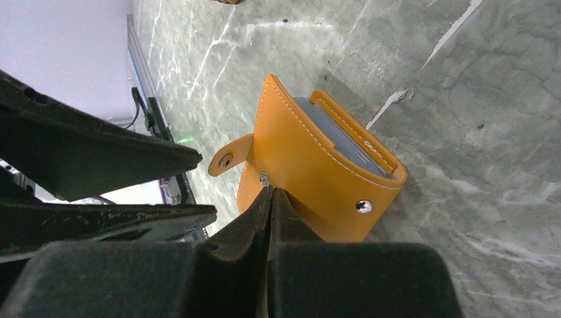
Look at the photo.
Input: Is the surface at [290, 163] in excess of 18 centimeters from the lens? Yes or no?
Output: no
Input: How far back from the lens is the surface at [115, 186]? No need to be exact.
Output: The surface at [115, 186] sits about 16 centimeters away.
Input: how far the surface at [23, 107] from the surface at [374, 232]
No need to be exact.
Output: Around 16 centimeters, point to point.
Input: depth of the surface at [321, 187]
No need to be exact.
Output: It's roughly 12 centimeters from the lens.
